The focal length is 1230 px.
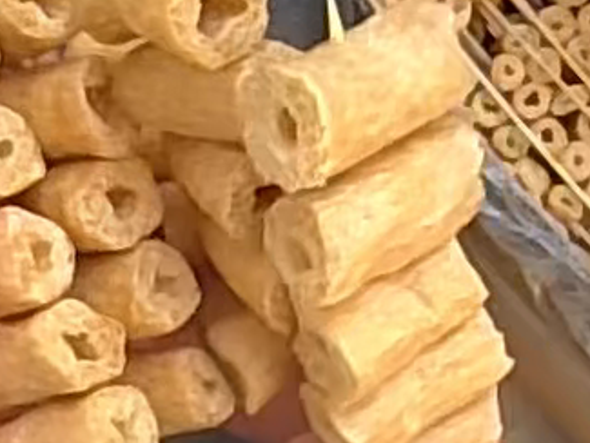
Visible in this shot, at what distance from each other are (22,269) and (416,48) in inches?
3.12

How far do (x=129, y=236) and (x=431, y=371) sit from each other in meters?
0.062

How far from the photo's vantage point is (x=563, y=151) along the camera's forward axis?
1.990 ft

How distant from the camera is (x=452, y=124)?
214 mm

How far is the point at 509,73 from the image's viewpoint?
60.7 centimetres

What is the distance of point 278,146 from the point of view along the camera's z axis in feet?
0.628

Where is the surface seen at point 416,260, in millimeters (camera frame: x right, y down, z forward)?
(22, 7, 218)

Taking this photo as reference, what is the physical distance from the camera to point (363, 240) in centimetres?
20.0

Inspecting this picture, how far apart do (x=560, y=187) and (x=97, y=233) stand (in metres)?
0.415

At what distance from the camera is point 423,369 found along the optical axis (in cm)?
22.7

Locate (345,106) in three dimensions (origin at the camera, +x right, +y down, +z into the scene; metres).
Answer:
(0.008, -0.018, 0.188)

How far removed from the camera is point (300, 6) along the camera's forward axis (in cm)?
40.2

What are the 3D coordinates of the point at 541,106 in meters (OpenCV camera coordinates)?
(0.123, -0.058, 0.607)

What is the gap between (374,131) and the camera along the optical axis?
0.193m

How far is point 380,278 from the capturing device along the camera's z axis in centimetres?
21.6
